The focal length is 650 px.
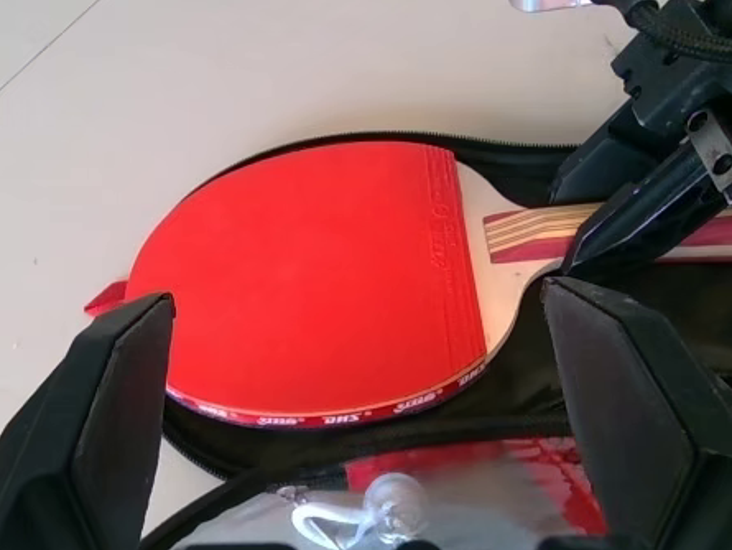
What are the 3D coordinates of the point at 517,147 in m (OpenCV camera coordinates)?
(0.066, -0.056, 0.293)

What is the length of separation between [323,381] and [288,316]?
0.104 feet

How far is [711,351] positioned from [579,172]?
0.259ft

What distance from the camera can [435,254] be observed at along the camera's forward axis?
10.05 inches

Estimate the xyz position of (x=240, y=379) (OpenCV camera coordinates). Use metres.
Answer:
(-0.044, 0.037, 0.228)

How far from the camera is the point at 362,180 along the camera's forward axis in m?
0.284

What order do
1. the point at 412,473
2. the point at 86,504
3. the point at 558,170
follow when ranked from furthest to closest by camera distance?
the point at 558,170 > the point at 412,473 > the point at 86,504

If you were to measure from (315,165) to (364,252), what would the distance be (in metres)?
0.057

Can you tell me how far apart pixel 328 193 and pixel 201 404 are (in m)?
0.107

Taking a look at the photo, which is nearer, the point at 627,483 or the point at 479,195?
the point at 627,483

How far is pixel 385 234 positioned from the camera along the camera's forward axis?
0.866ft

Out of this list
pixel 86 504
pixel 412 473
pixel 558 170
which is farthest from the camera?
pixel 558 170

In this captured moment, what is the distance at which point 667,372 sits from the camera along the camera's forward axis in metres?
0.085

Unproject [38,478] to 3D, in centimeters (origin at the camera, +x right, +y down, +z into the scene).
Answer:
(-3.8, 2.3, 7.1)

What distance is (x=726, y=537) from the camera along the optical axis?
75 mm

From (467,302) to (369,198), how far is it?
2.61 inches

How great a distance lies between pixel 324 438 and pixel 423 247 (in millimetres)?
86

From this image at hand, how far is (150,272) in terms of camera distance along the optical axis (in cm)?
26.6

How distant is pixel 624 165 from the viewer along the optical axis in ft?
0.802

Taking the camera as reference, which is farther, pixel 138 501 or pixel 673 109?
pixel 673 109

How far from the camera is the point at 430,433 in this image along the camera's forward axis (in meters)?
0.200

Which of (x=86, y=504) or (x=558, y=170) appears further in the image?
(x=558, y=170)

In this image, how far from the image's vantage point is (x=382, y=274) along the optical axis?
25.2 cm
